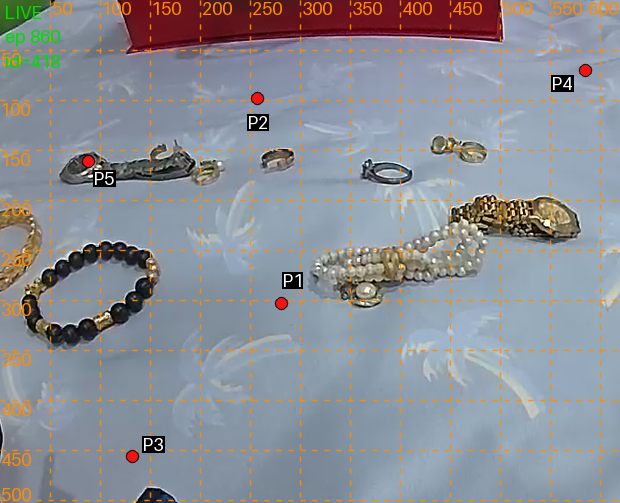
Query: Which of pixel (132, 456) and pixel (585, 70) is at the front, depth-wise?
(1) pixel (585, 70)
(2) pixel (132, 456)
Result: (2)
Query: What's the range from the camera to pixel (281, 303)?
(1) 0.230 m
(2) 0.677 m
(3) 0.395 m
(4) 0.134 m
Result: (1)
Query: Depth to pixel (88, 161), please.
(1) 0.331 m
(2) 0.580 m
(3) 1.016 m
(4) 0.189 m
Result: (1)
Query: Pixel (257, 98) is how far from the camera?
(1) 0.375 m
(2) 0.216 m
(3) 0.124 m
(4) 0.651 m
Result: (1)
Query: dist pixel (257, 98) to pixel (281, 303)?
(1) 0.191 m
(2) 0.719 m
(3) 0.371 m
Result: (1)
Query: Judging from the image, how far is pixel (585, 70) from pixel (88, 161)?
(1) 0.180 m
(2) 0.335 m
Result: (2)
